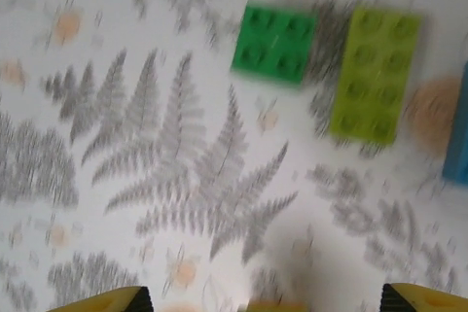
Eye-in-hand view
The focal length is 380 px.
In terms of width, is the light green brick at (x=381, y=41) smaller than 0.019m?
No
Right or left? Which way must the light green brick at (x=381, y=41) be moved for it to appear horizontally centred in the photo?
left
